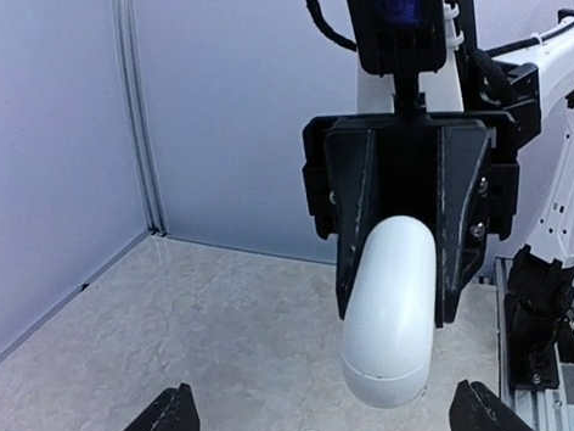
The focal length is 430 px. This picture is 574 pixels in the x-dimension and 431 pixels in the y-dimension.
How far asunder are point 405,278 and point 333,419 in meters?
0.423

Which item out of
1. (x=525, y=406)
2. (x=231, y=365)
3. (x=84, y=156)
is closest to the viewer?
(x=525, y=406)

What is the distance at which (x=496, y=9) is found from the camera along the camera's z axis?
0.543 metres

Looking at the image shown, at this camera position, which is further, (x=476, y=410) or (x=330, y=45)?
(x=330, y=45)

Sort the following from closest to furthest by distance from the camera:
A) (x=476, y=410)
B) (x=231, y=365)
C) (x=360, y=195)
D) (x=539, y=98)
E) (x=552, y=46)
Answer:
(x=476, y=410)
(x=360, y=195)
(x=539, y=98)
(x=552, y=46)
(x=231, y=365)

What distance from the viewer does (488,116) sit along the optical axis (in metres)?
0.172

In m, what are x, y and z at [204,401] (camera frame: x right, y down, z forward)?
(-0.106, 0.235, 0.507)

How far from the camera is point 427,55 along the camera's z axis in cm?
15.0

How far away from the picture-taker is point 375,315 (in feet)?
0.343

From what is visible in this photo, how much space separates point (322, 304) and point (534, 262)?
1.082 feet

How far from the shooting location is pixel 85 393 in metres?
0.515

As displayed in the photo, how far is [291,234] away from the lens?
0.860 m

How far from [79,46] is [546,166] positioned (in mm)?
859

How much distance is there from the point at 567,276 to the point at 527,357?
4.90 inches

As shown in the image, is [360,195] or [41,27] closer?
[360,195]

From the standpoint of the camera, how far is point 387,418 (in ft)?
1.514

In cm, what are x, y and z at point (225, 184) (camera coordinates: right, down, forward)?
(-12.5, -6.2, 86.5)

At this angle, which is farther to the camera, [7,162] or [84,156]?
[84,156]

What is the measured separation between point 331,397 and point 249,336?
0.535 ft

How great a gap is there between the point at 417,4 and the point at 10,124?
67.1cm

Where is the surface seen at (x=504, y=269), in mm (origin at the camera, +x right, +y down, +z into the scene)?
(386, 100, 698)

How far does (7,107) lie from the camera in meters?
0.576

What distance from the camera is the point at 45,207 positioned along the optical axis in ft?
2.228
